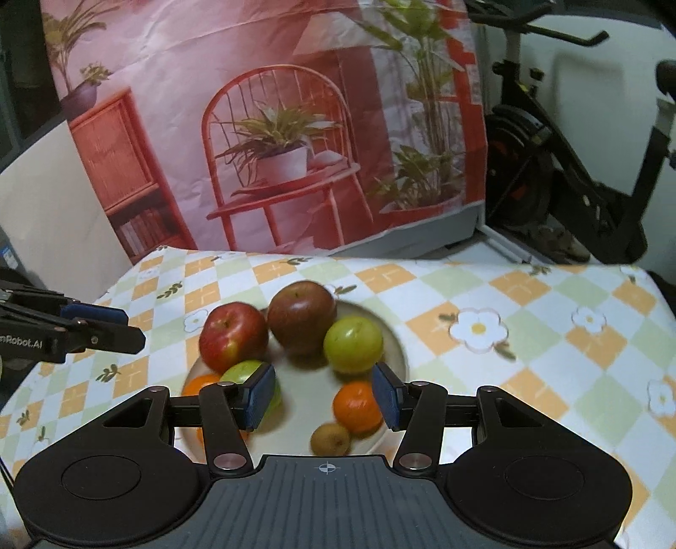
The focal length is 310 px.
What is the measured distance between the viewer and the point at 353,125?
0.81 metres

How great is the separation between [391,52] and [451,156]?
407mm

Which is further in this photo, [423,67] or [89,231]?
[89,231]

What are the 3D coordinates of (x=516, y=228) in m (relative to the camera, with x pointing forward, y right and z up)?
(1.076, 0.773, 0.267)

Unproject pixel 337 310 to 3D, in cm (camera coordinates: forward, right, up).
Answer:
(29.8, 1.3, -1.5)

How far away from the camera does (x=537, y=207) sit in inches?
36.30

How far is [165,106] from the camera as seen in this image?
62.4 centimetres

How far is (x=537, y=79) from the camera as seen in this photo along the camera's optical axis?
0.66 m

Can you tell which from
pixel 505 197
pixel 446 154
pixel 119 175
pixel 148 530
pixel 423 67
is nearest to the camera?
pixel 148 530

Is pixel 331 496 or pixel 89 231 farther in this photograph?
pixel 89 231

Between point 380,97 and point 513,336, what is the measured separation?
0.81 metres

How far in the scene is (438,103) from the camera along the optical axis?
0.82 m

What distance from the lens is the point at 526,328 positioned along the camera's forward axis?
0.815ft

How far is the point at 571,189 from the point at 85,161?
1449 mm

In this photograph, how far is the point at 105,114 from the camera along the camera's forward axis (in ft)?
1.87

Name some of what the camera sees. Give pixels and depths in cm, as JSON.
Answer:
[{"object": "small brown fruit", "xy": [332, 439], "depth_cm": 19.2}, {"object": "cream plate", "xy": [399, 348], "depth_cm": 24.0}, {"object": "dark red apple", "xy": [302, 315], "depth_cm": 25.7}, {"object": "pink chair-and-plant backdrop", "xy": [275, 148], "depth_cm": 78.4}, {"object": "table", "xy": [527, 359], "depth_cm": 22.3}]

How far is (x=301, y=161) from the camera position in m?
0.82

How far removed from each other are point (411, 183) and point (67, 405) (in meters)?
1.05
